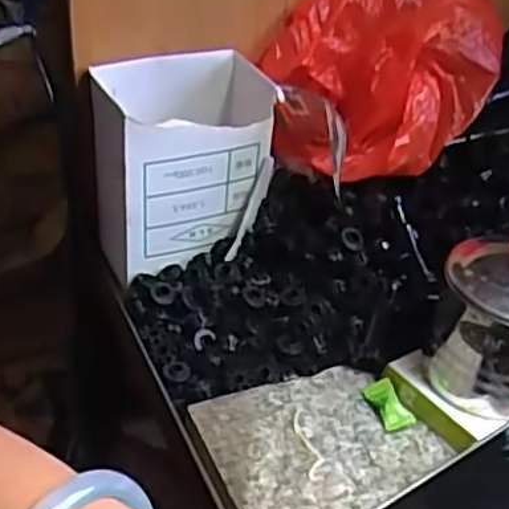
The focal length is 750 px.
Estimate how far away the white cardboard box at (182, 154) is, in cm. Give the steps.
Opposite edges: (182, 53), (182, 266)
Actual span ~ 16.1 cm
Span in the image = 266 - 53 = 213 px
Distance = focal length * actual span / span in the image = 750 * 16.1 / 213 = 56.7 cm
